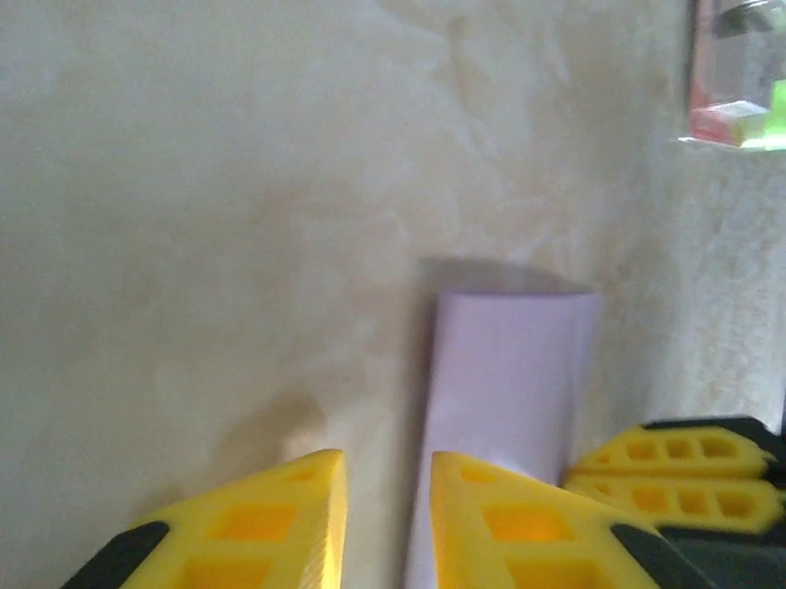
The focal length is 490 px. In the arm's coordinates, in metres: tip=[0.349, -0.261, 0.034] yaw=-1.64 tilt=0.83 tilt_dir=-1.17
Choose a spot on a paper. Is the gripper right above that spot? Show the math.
Paper: pixel (510, 381)
Where the gripper would land: (333, 447)
Offset right in the picture ≈ 0.067 m
Offset up in the picture ≈ 0.002 m
Picture right, in the arm's axes = (cos(yaw), sin(yaw)) = (cos(-1.64), sin(-1.64)) = (-0.069, -0.998)
Picture up, in the arm's axes = (-sin(yaw), cos(yaw)) = (0.998, -0.069)
Move = offset right × picture right + offset up × picture up = 0.067 × (-0.069, -0.998) + 0.002 × (0.998, -0.069) = (-0.003, -0.067) m
Target = tip + move = (0.349, -0.261) + (-0.003, -0.067) = (0.346, -0.328) m
Length of the move = √((-0.003)² + (-0.067)²) = 0.067 m
Lined up (within 0.02 m)? 0.067 ≥ 0.02, so no
